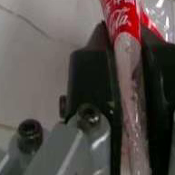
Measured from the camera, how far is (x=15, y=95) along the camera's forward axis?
124mm

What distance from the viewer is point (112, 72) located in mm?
105

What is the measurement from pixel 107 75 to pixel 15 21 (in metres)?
0.055

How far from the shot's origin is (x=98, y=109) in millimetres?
92

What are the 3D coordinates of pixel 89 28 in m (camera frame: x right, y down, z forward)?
(0.001, -0.026, 0.171)

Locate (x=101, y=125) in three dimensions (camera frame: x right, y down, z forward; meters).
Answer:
(0.004, 0.008, 0.090)

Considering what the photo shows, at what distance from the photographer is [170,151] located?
99mm

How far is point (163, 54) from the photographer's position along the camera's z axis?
111mm

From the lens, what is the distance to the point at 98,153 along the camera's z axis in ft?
0.286

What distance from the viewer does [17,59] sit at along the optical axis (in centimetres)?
13.0

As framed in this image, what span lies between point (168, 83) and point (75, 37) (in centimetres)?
7.1

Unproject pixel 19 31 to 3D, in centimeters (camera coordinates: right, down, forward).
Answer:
(-3.1, -2.0, 13.5)

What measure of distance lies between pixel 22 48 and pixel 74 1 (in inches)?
1.93

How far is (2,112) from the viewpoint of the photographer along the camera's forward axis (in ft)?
0.386

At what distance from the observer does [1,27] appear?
0.420 ft
